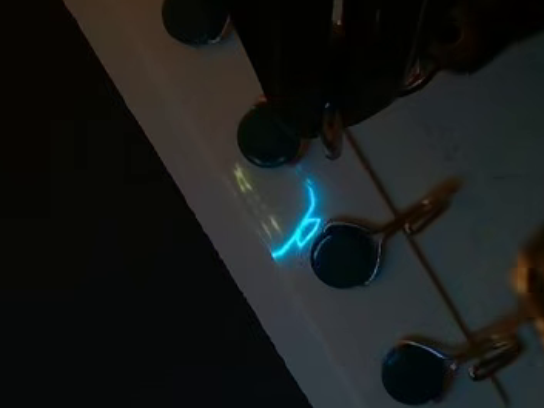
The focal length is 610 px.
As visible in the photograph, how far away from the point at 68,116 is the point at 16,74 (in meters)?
0.024

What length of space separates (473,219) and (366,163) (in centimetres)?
3.6

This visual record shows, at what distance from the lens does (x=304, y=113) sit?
3.87 inches

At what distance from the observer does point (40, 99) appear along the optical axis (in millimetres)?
213

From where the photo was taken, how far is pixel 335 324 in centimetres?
20.1

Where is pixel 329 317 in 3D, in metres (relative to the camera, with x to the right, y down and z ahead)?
(0.019, 0.037, 0.201)

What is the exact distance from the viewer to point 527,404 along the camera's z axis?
0.190m

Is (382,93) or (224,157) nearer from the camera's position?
(382,93)

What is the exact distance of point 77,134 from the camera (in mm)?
212

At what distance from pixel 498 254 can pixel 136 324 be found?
127 millimetres

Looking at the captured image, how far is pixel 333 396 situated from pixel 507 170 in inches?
3.72

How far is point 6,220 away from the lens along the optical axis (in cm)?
22.7

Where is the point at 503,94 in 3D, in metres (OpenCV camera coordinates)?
(0.064, -0.030, 0.170)

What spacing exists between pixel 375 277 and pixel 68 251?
11.1 cm

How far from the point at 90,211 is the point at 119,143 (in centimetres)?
2.8

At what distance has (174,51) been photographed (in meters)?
0.194

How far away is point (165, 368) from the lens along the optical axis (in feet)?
0.733

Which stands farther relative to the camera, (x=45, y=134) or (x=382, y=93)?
(x=45, y=134)

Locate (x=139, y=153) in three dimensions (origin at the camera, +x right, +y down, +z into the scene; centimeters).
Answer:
(-4.5, -1.7, 20.8)

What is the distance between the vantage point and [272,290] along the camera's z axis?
0.205 metres
